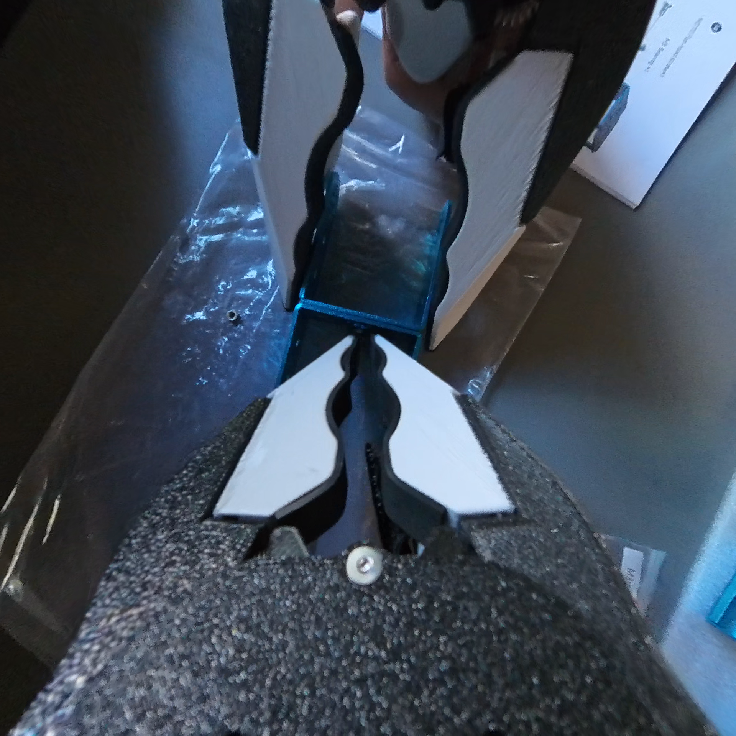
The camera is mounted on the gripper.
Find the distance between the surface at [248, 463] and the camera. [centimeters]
7.4 centimeters, roughly.
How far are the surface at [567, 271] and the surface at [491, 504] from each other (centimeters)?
Looks like 14.7 centimeters.
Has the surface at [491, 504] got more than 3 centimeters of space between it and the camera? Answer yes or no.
yes
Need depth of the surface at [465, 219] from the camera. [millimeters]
Its depth is about 105 millimeters.
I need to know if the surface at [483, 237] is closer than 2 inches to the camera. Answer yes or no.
no
